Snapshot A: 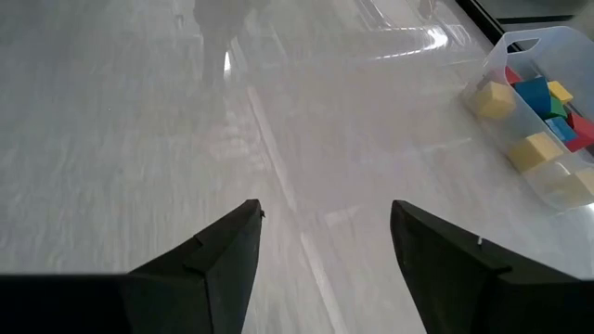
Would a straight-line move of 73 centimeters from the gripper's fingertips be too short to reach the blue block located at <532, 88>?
No
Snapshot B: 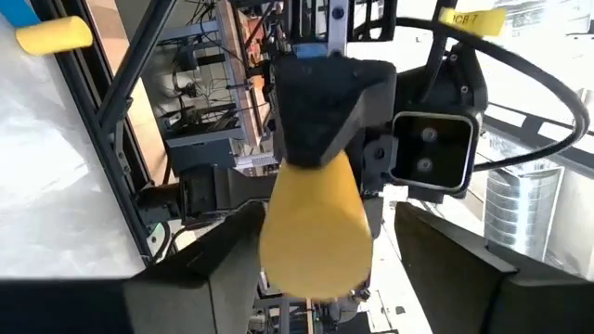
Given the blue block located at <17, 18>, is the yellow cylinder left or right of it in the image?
Right
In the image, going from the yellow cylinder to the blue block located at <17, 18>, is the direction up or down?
Up
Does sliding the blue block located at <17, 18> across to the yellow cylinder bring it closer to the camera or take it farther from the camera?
Closer
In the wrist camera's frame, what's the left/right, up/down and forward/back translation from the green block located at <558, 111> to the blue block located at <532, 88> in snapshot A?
3.2 centimeters to the left, 2.6 centimeters up, 0.3 centimeters back
